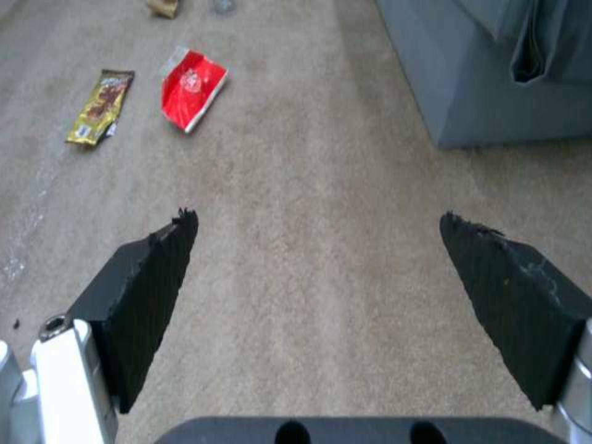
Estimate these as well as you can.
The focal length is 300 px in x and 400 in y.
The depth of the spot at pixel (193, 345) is 38.3 centimetres.
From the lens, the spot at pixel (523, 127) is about 49.0 centimetres away.
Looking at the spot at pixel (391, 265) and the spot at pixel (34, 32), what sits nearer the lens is the spot at pixel (391, 265).
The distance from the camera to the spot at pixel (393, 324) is 38.1 centimetres.
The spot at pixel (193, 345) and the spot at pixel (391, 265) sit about 27.8 centimetres from each other.
